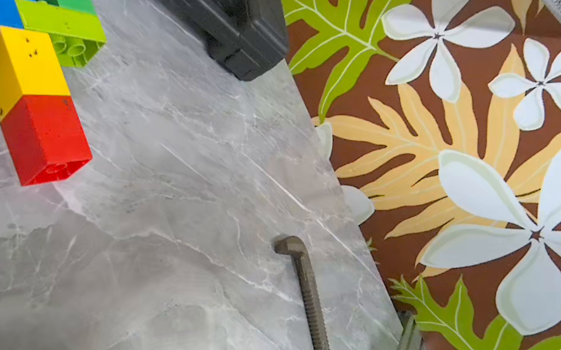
Q: Tell me the distance from the viewpoint to the surface at (172, 294). Answer in meters. Return JSON.
A: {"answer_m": 0.278}
Q: Give me the range from the camera to the surface at (25, 109). Answer in meters. Return JSON.
A: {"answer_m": 0.197}
Q: Give the depth of the surface at (185, 29) relative to the camera. Answer in meters. Return JSON.
A: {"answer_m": 0.430}
